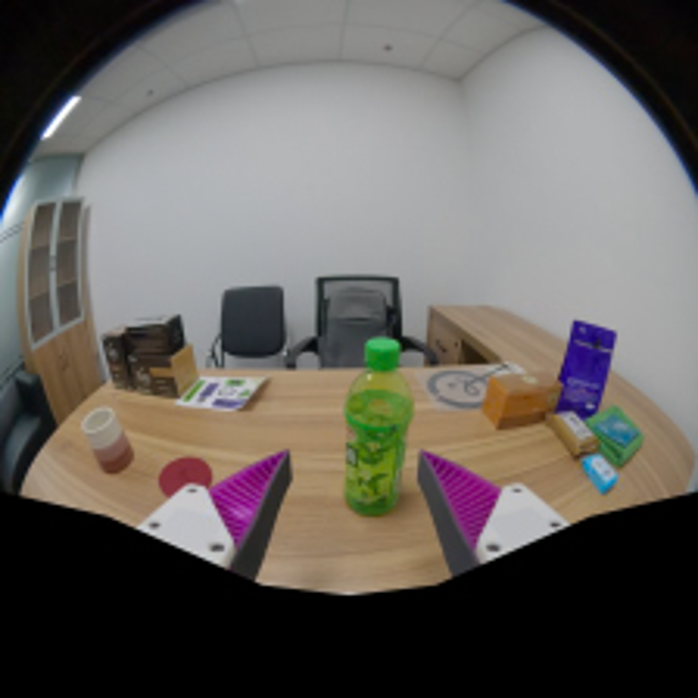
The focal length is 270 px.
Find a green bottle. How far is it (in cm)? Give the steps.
Pixel: (375, 440)
Opposite edges: (347, 426), (409, 426)
Size in pixels = 409 − 347 = 62 px
Physical size ≈ 5.3 cm
Distance from the camera = focal length × physical size / size in pixels = 270 × 5.3 / 62 = 23.1 cm
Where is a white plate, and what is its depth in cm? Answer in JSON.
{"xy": [465, 387], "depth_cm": 54.1}
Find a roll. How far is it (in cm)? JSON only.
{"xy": [512, 397], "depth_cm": 38.0}
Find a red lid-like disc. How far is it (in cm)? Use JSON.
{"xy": [188, 472], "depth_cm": 30.2}
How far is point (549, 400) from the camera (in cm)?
39.2
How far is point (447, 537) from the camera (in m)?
0.080
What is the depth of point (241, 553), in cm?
6.2
